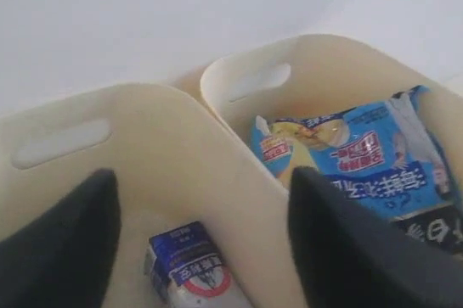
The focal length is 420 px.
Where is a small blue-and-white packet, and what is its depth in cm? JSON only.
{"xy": [194, 273], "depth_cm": 29.6}
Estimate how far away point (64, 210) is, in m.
0.09
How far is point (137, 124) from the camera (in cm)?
33.1
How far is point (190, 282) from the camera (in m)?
0.29
